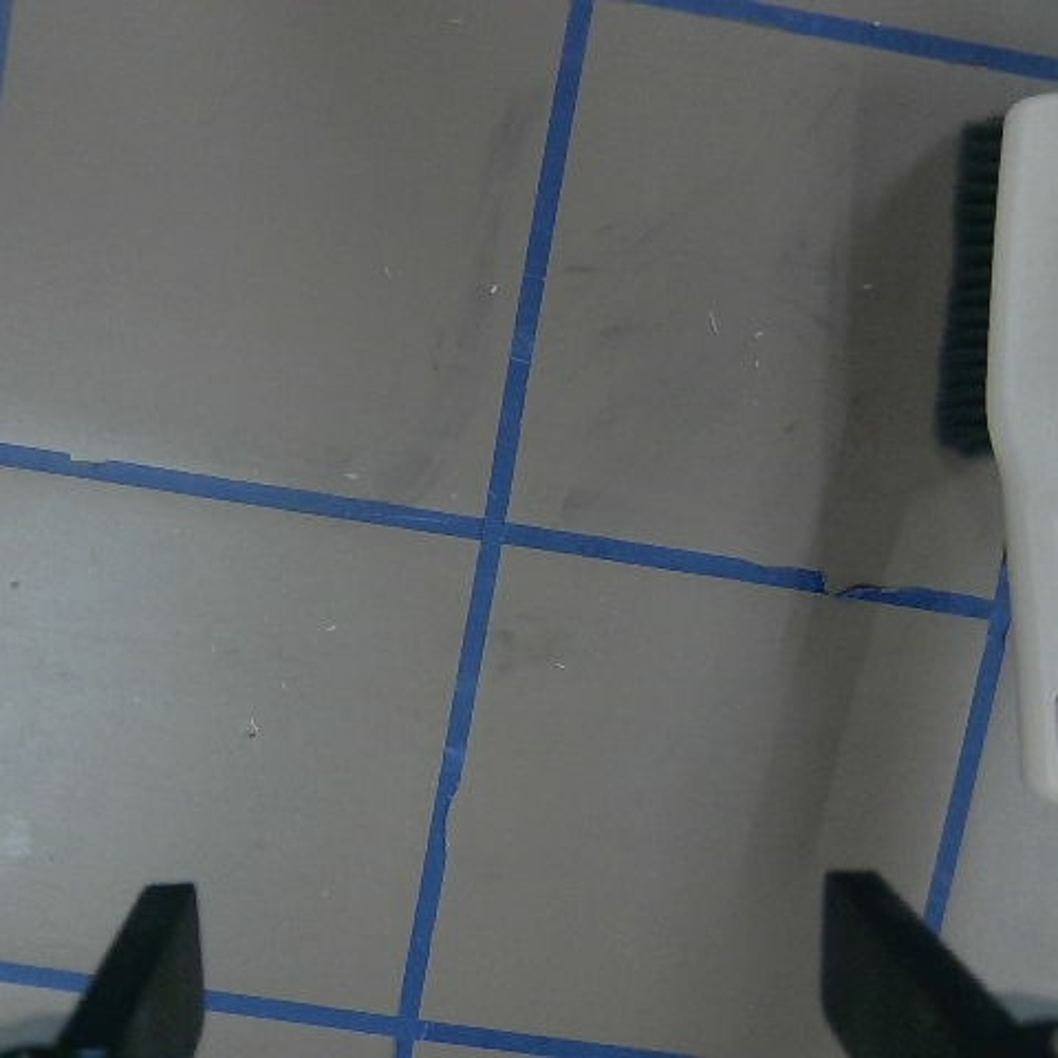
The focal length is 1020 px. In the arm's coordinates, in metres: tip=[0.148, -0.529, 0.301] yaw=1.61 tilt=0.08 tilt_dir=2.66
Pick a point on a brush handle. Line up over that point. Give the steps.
Brush handle: pixel (1052, 137)
Where the gripper would land: (436, 635)
Gap right in the picture: about 0.244 m
Gap up in the picture: about 0.197 m
Picture right, in the arm's axes = (cos(yaw), sin(yaw)) = (cos(1.61), sin(1.61)) = (-0.039, 0.999)
Picture up, in the arm's axes = (-sin(yaw), cos(yaw)) = (-0.999, -0.039)
Move = gap right * picture right + gap up * picture up = 0.244 * (-0.039, 0.999) + 0.197 * (-0.999, -0.039) = (-0.206, 0.236) m
Target = tip + move = (0.148, -0.529) + (-0.206, 0.236) = (-0.058, -0.293) m
Distance to move = sqrt((-0.206)^2 + 0.236^2) = 0.313 m
Lined up to begin with (within 0.02 m)? 0.313 >= 0.02, so no
